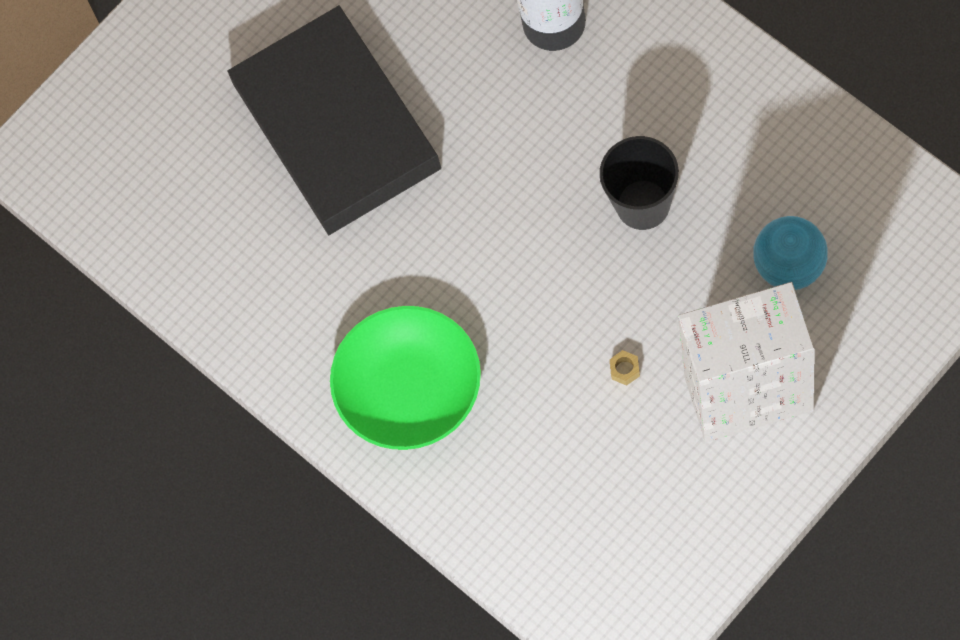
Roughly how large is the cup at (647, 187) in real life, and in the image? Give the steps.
Real size ≈ 8.1 cm
Edge pixels: (620, 141), (665, 218)
Size in the image = √((665 - 620)² + (218 - 141)²) = 89 px
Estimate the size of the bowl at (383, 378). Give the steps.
Real size ≈ 13.5 cm
Edge pixels: (330, 378), (479, 378)
Size in the image = 479 - 330 = 149 px
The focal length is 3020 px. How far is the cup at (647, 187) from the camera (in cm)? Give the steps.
Distance = focal length · real size / size in the image = 3020 · 8.1 / 89 = 274.9 cm
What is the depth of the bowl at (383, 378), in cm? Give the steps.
Distance = focal length · real size / size in the image = 3020 · 13.5 / 149 = 273.6 cm
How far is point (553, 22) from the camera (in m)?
2.78
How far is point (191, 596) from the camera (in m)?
3.58
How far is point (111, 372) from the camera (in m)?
3.69
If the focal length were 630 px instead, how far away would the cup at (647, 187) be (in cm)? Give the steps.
Distance = focal length · real size / size in the image = 630 · 8.1 / 89 = 57.3 cm
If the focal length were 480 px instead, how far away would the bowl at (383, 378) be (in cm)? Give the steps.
Distance = focal length · real size / size in the image = 480 · 13.5 / 149 = 43.5 cm
